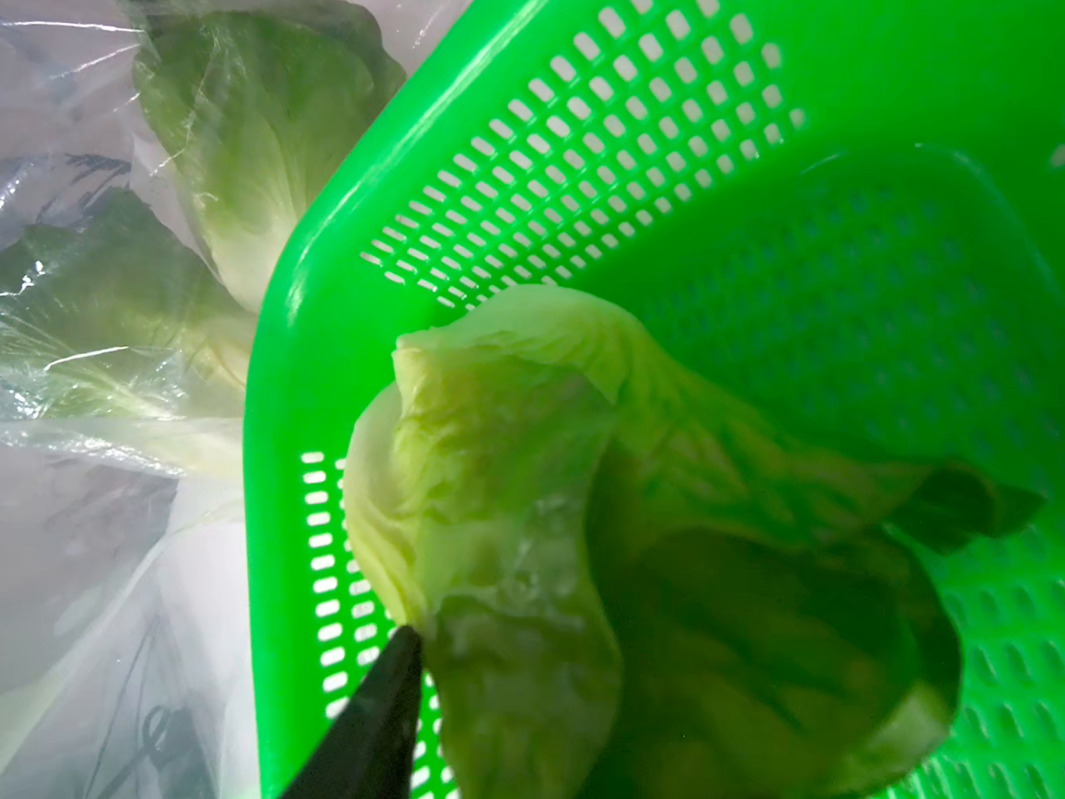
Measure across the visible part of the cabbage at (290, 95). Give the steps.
True span ~ 12.1 cm
Edge pixels: (165, 150), (385, 54)
Apparent span = sqrt((385 - 165)**2 + (150 - 54)**2) = 240 px
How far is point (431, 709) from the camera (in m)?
0.157
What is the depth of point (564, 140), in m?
0.138
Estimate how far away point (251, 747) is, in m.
0.372
